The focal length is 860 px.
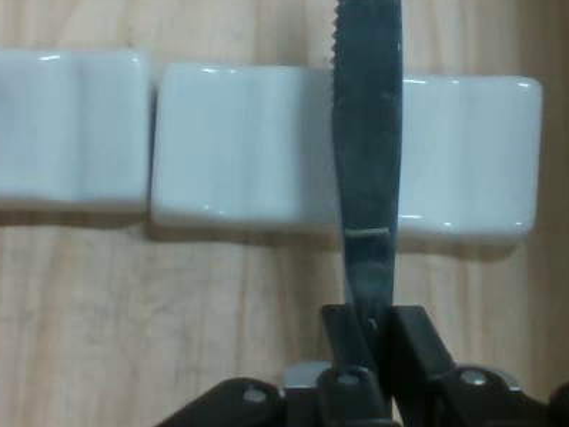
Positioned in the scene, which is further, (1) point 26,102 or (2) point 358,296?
(1) point 26,102

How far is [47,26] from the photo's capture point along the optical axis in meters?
0.269

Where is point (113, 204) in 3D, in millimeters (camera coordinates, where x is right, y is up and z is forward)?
(-49, 2, 244)

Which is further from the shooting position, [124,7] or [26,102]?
[124,7]

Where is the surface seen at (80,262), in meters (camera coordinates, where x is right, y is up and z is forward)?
(-0.060, -0.014, 0.252)

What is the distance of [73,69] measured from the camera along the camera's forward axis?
0.798 feet

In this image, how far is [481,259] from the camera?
0.255 m

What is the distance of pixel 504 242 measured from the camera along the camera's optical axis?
24.4 cm

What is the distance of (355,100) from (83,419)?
4.95 inches

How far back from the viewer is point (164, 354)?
247mm

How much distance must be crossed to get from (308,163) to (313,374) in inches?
3.87

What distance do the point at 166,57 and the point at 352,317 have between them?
0.414 ft

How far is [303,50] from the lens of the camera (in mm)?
269

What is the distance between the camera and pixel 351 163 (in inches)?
7.06

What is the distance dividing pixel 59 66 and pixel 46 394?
9.4 cm

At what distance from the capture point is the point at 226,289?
0.826 feet

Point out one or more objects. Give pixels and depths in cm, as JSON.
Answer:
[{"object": "knife", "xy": [370, 70], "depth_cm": 17.7}]

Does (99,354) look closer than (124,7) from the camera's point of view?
Yes
